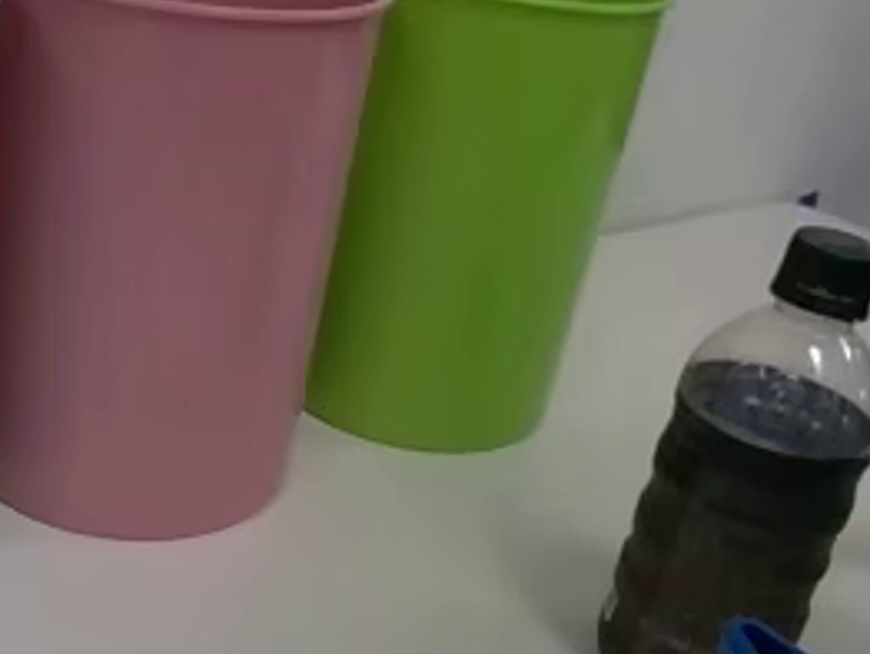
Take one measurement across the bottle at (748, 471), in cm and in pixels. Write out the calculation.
Physical size ≈ 6.2 cm
Opposite edges: (662, 442), (851, 506)
Size in pixels = √((851 − 662)² + (506 − 442)²) = 200 px
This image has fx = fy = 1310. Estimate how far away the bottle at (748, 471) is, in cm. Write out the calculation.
Depth = focal length × physical size ÷ size in pixels = 1310 × 6.2 ÷ 200 = 40.6 cm
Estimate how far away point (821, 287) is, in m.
0.415
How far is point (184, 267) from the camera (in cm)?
46.5
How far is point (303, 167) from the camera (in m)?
0.471
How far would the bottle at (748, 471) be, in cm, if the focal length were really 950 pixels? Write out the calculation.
Depth = focal length × physical size ÷ size in pixels = 950 × 6.2 ÷ 200 = 29.4 cm
